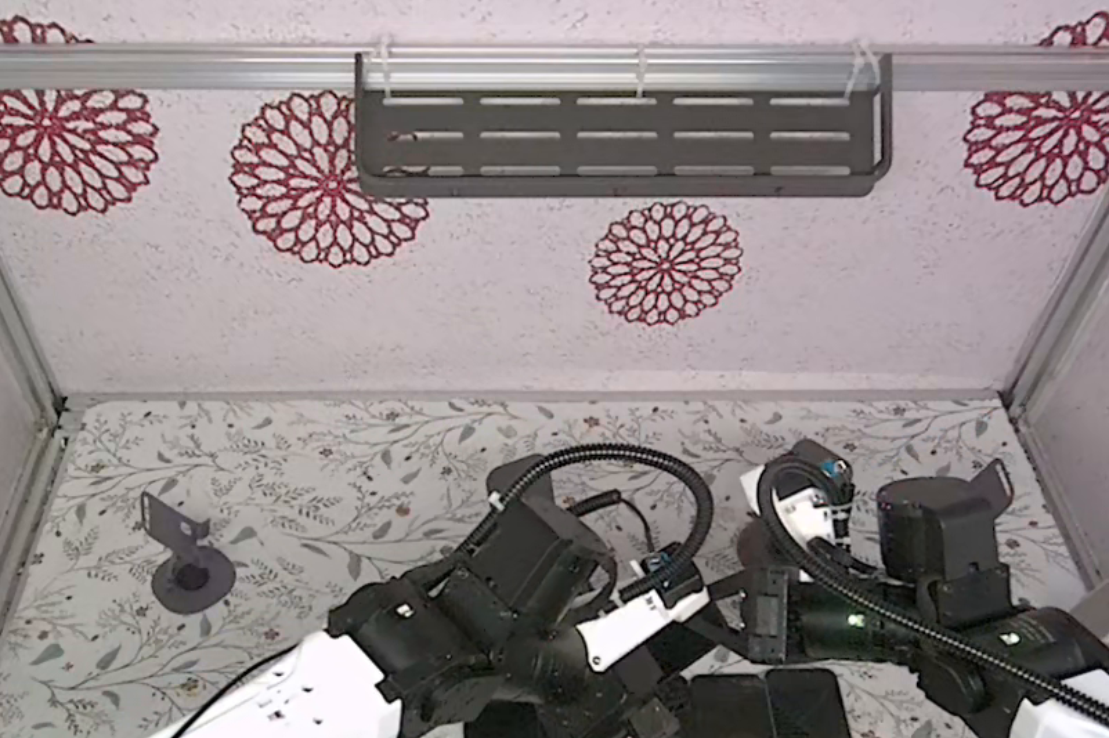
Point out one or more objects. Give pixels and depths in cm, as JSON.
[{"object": "far left grey stand", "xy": [197, 576], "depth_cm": 106.4}, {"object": "white phone stand", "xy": [1102, 610], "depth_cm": 91.1}]
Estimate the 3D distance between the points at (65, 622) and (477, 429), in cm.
49.7
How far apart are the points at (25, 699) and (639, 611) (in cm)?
64.5
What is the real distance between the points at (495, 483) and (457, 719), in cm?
42.5
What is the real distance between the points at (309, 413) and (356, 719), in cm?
76.8
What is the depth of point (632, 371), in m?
1.268
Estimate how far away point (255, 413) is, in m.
1.231
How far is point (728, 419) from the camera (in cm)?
123.5
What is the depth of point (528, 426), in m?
1.225
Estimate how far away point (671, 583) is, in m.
0.654
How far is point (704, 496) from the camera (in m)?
0.598
